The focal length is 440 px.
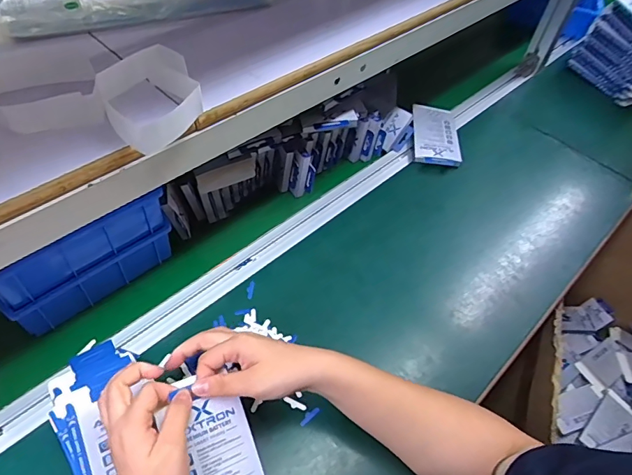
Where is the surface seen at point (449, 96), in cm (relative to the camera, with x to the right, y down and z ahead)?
(32.4, -34.3, 108.8)

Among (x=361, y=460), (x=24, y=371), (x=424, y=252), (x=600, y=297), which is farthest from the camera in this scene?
(x=600, y=297)

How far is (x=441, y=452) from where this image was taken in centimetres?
40.2

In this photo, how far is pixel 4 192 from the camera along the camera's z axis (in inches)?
13.34

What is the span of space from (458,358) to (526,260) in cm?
19.4

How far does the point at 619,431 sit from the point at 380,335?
0.693 meters

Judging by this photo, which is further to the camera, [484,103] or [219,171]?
[484,103]

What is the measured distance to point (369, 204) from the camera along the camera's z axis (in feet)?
2.249

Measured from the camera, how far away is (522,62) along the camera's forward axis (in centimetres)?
95.8

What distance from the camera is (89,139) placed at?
37.7 cm

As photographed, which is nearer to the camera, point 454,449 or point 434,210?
point 454,449

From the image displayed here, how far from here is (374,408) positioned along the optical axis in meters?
0.415

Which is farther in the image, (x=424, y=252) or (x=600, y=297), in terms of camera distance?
(x=600, y=297)

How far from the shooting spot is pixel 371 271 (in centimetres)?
60.8

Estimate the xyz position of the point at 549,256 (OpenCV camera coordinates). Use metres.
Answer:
(0.334, 0.027, 0.640)

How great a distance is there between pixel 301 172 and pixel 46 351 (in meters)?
0.397

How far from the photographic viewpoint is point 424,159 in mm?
726

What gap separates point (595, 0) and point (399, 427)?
3.860 ft

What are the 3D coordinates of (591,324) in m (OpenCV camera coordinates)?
(0.671, 0.212, 1.092)

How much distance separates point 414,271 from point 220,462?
13.97 inches

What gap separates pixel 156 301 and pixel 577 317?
3.310ft

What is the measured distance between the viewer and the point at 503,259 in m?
0.625

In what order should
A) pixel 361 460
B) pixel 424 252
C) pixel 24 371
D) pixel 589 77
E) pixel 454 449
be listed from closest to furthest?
1. pixel 454 449
2. pixel 361 460
3. pixel 24 371
4. pixel 424 252
5. pixel 589 77
